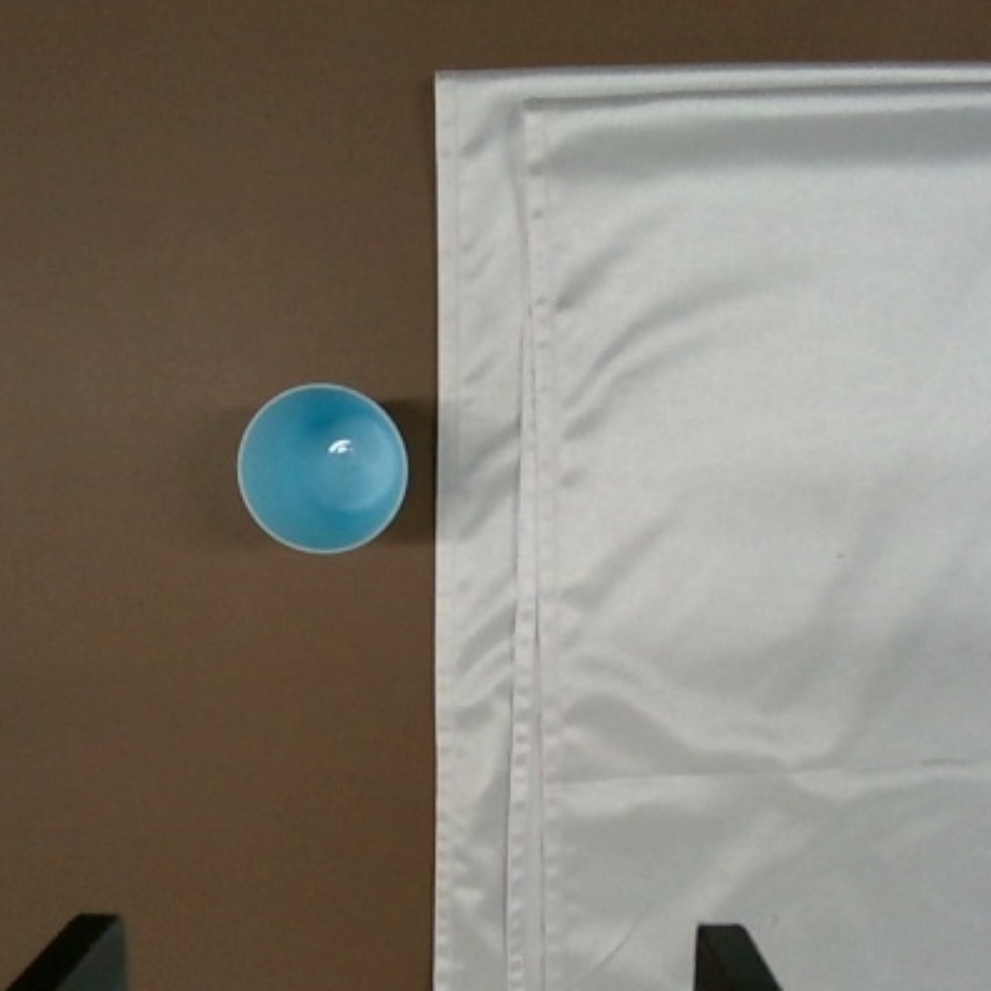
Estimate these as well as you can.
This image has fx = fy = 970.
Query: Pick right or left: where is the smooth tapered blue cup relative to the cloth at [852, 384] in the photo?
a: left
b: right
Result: a
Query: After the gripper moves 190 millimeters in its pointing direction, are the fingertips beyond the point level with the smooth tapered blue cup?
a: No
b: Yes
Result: a
